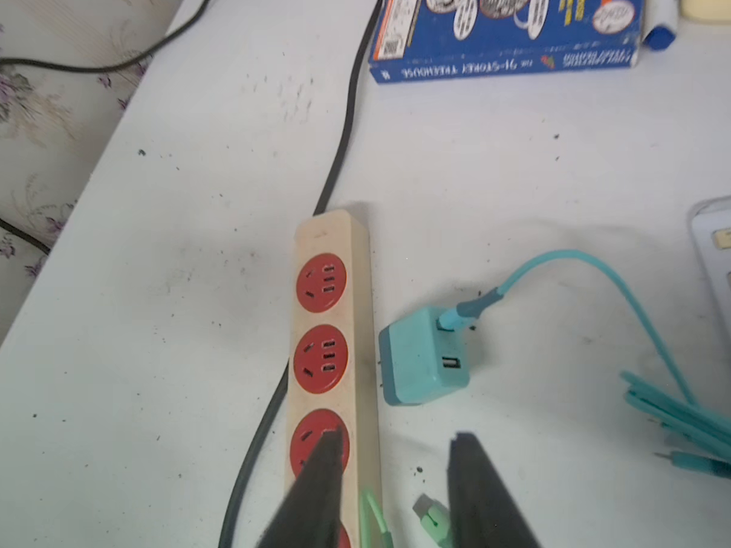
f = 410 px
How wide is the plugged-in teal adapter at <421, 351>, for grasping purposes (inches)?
1.9
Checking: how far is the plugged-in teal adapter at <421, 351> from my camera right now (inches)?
8.6
